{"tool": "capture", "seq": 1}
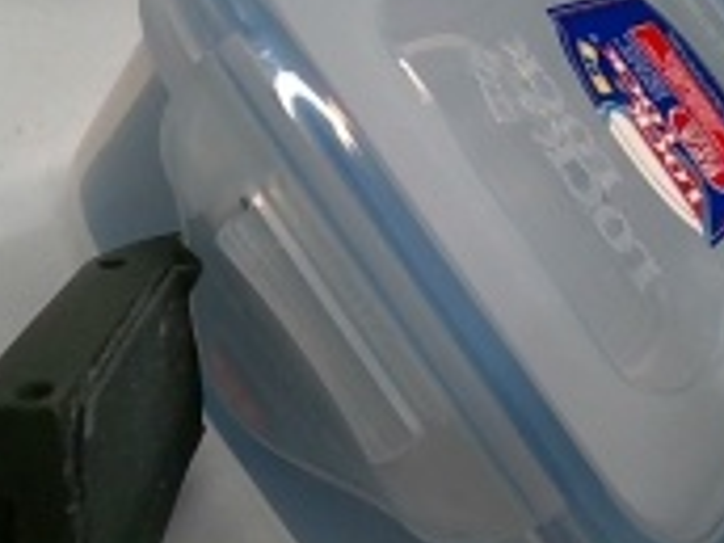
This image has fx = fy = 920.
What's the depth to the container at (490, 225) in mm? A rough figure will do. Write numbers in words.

ninety-six millimetres

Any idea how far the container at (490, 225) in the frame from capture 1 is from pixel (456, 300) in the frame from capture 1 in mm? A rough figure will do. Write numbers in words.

thirteen millimetres

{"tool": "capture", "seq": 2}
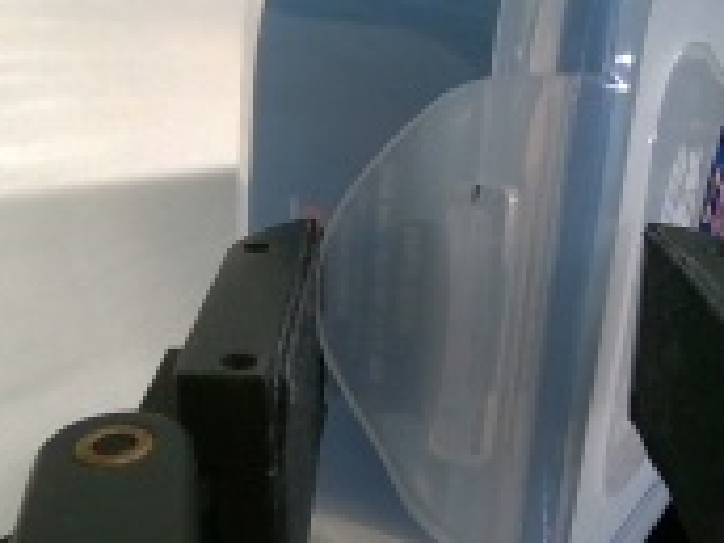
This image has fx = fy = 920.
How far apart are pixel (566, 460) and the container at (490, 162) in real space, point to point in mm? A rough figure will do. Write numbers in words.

thirty-five millimetres

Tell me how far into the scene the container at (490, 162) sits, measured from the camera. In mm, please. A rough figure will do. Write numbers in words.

one hundred millimetres

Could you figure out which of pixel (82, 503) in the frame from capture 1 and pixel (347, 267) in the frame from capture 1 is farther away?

pixel (347, 267) in the frame from capture 1

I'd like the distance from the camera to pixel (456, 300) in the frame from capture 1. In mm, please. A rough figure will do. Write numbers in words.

eighty-six millimetres

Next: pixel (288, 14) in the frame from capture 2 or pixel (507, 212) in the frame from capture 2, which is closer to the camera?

pixel (507, 212) in the frame from capture 2

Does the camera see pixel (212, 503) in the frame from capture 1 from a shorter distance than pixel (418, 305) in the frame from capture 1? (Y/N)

N

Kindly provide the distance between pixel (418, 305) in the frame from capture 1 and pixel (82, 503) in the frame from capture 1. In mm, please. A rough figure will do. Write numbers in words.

thirty-five millimetres

